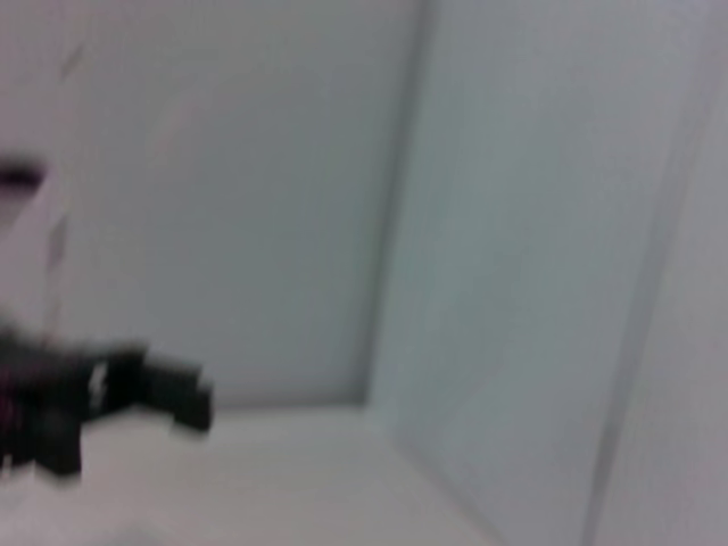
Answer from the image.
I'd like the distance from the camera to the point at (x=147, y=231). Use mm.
723 mm.
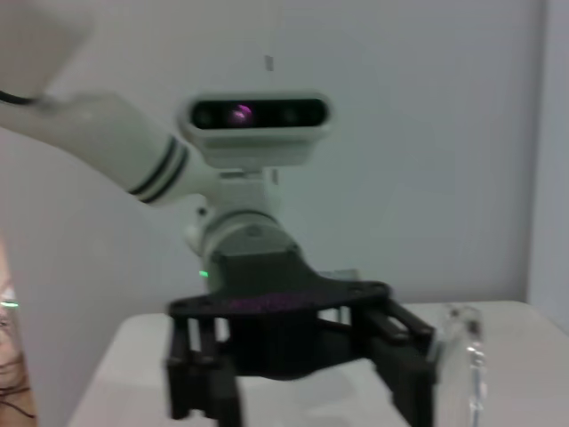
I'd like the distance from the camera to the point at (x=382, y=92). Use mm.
724 mm.
